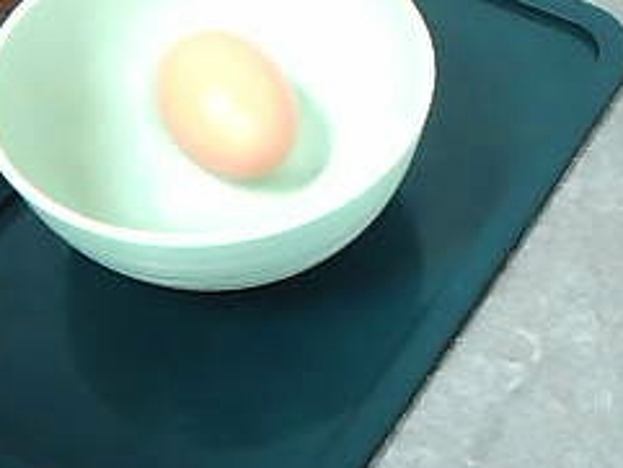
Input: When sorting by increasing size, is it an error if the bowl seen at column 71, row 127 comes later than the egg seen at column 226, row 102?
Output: no
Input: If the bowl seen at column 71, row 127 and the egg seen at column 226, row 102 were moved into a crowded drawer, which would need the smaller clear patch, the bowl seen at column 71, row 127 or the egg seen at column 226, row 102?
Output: the egg
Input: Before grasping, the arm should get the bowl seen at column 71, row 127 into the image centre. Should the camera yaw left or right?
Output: left
